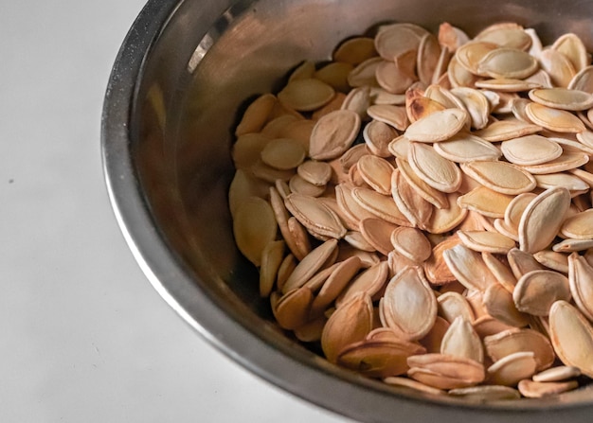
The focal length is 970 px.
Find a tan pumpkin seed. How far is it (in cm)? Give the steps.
Location: (379, 357)
Opposite edges: (337, 360), (423, 351)
Size in the image = √((423 − 337)² + (360 − 351)²) = 86 px
Actual size ≈ 1.9 cm
Depth = focal length × actual size / size in the image = 970 × 1.9 / 86 = 21.4 cm
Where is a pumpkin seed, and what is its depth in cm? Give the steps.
Location: (409, 304)
Opposite edges: (406, 268), (413, 339)
Size in the image = √((413 − 406)² + (339 − 268)²) = 71 px
Actual size ≈ 1.7 cm
Depth = focal length × actual size / size in the image = 970 × 1.7 / 71 = 23.2 cm
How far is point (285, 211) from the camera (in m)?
0.253
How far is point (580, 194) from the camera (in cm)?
24.9
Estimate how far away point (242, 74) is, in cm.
27.5
